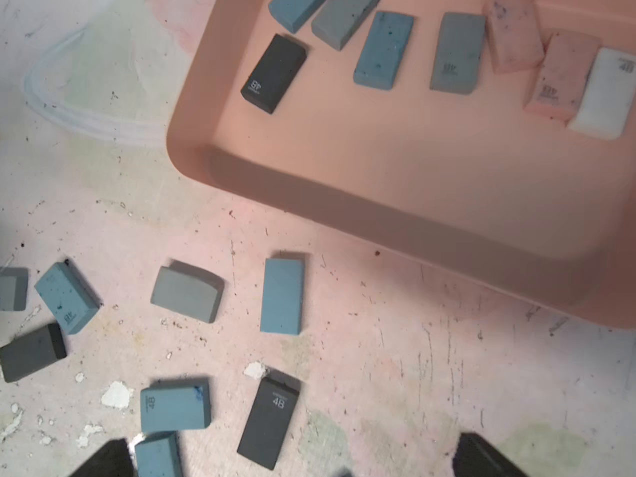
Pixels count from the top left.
> Can you tell how far the black eraser at (281, 61) is from the camera?
[A] 23.1 cm [B] 45.2 cm [C] 88.4 cm
[A]
> Tell me how wide the black eraser at (281, 61) is.
2.6 cm
> What length does the black eraser at (281, 61) have?
[A] 18.4 cm [B] 7.7 cm [C] 11.9 cm [D] 5.0 cm
[D]
